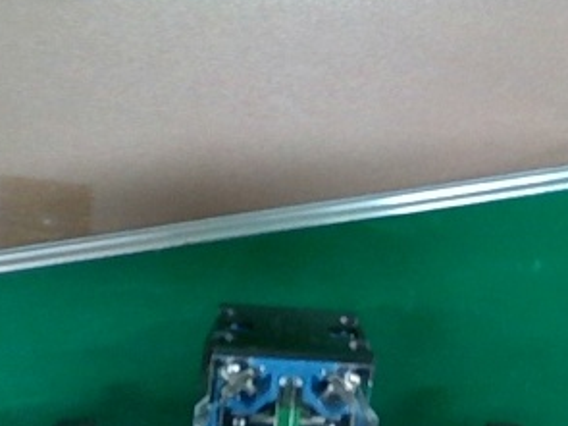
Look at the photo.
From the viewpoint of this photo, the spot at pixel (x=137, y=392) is 179mm away.
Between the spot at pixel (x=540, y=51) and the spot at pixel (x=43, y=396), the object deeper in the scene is the spot at pixel (x=540, y=51).
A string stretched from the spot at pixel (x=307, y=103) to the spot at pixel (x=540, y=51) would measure 77mm.
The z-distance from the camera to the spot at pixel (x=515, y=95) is 236mm.
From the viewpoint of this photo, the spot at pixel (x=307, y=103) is 236mm away.
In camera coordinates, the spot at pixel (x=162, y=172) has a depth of 240mm.
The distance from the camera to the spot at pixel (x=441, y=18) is 231mm.
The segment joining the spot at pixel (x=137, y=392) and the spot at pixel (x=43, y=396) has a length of 22mm.
